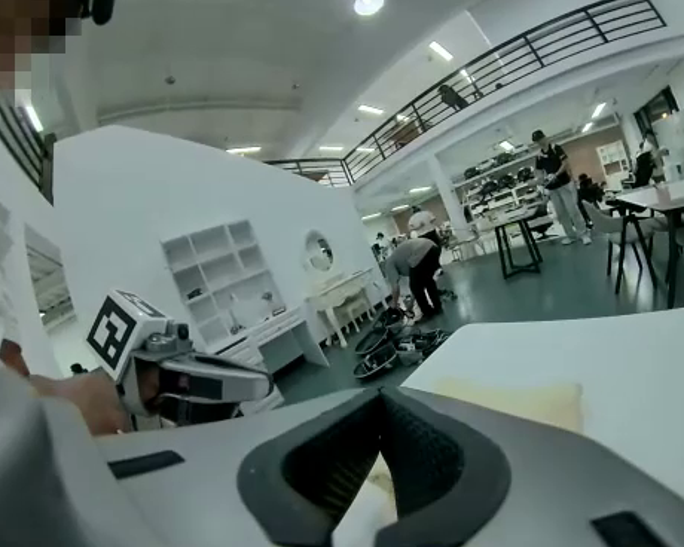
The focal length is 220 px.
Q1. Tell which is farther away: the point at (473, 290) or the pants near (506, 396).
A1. The point at (473, 290)

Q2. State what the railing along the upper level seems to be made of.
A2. Black-painted metal

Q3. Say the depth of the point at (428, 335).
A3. About 1.93 m

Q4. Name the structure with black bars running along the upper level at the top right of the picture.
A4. A balcony railing

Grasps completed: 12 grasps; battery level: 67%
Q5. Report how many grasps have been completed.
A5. 12 grasps have been completed.

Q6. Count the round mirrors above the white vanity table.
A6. One

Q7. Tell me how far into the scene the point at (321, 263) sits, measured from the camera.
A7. About 3.32 m

